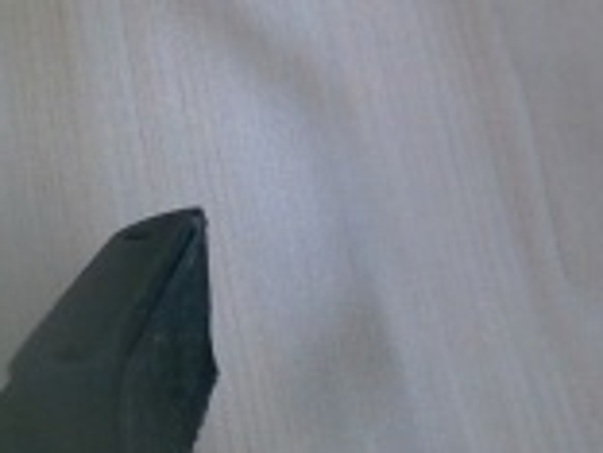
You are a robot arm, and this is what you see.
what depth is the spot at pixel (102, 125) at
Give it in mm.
166mm
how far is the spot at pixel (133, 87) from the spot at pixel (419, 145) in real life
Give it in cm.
6.0cm
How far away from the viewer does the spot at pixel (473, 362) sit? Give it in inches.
6.8in
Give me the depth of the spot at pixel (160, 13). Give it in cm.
17.1cm
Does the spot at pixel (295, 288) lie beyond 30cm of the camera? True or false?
false
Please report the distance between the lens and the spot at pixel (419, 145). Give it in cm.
17.7cm
